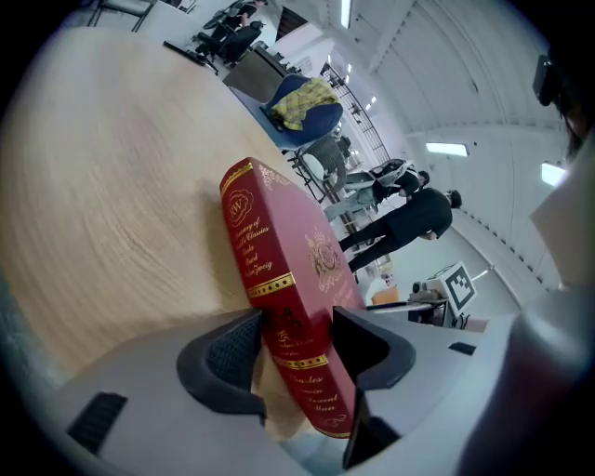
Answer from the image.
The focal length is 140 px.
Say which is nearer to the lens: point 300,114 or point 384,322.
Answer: point 384,322
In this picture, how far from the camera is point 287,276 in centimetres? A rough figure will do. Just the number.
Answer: 9
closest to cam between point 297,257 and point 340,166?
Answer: point 297,257
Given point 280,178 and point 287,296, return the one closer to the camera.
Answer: point 287,296
